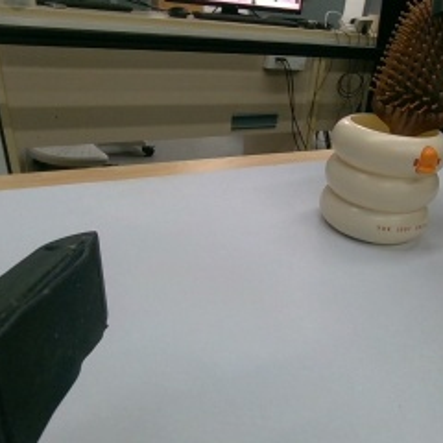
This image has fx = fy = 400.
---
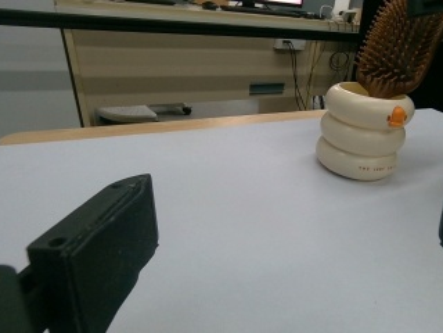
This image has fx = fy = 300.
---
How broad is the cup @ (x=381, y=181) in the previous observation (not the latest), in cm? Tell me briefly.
roughly 9.8 cm
